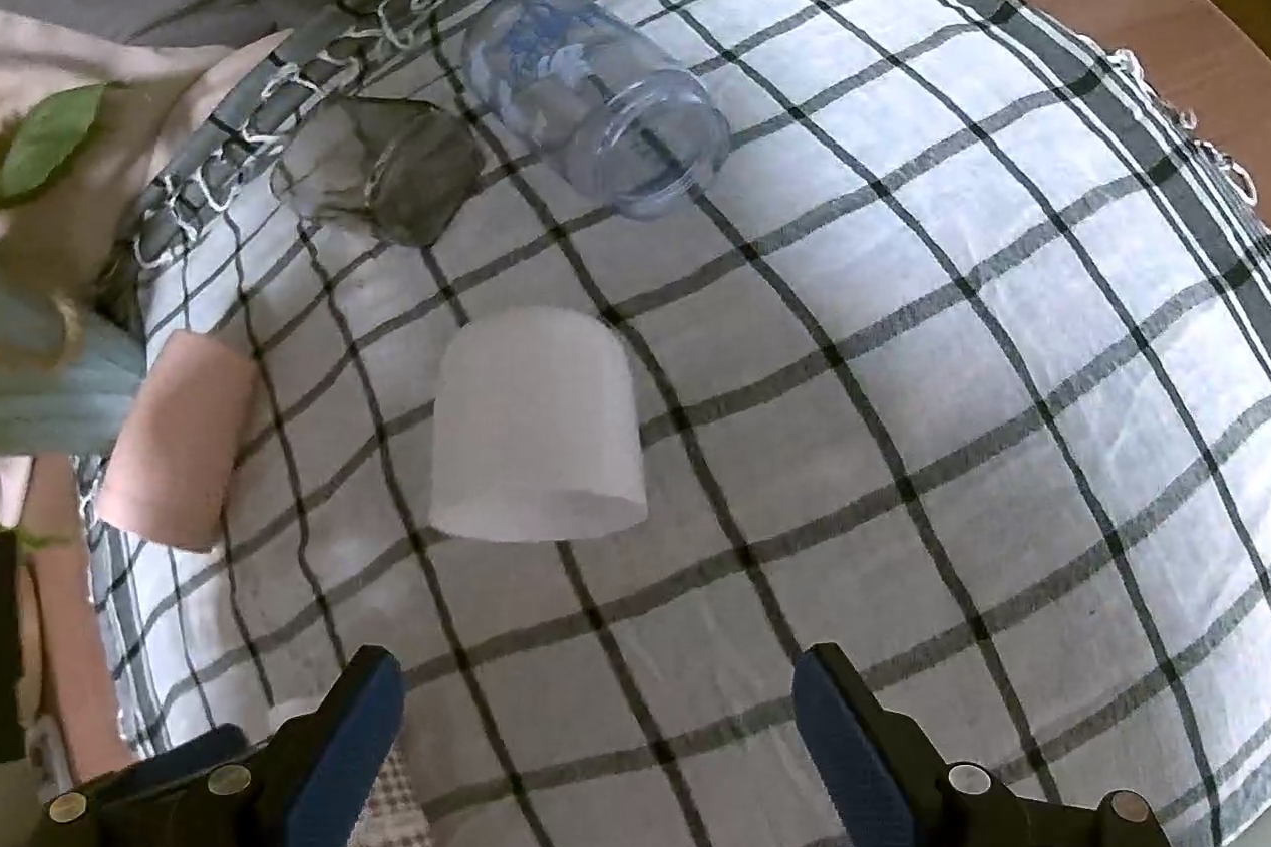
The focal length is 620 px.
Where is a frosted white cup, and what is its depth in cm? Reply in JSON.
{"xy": [535, 421], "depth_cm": 16.9}
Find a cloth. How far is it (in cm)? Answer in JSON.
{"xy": [997, 403], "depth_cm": 17.8}
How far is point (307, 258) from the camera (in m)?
0.312
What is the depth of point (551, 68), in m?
0.189
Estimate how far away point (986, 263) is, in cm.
18.5
